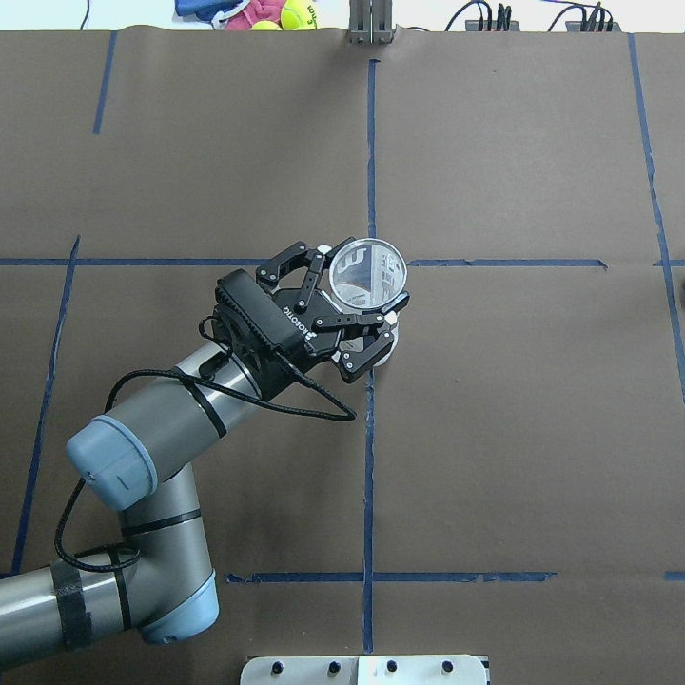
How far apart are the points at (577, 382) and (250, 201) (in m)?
0.507
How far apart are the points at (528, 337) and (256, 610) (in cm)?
46.4
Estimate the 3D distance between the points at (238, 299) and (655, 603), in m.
0.579
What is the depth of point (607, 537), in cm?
77.3
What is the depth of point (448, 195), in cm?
93.5
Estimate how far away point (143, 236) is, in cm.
90.5
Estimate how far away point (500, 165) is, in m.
0.954
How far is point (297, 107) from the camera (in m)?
0.985
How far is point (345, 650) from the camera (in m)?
0.729
